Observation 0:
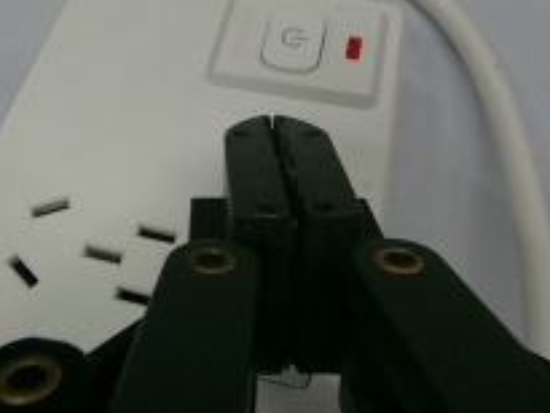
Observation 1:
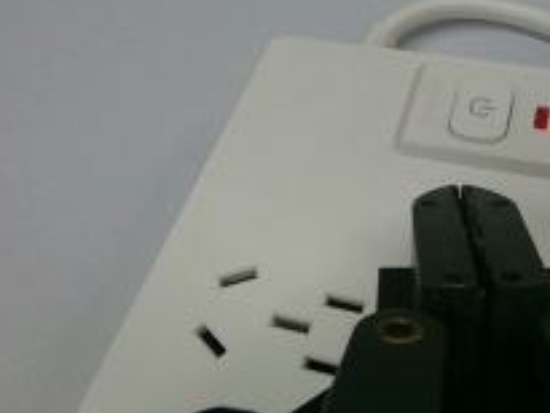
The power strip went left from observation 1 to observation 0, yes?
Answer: yes
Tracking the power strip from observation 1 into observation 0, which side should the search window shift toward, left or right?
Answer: left
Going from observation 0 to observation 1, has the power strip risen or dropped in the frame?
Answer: dropped
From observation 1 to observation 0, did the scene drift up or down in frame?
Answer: up
